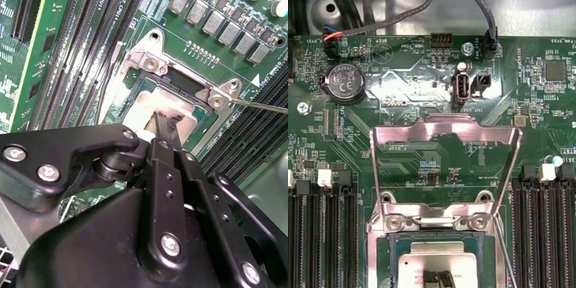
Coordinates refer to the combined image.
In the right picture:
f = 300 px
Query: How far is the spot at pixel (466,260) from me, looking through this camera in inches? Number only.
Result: 6.2
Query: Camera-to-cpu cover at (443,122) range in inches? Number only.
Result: 4.5
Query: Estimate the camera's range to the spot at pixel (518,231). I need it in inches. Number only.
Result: 6.5
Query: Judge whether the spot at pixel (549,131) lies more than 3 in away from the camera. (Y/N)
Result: Y
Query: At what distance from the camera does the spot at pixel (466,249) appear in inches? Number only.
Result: 6.3
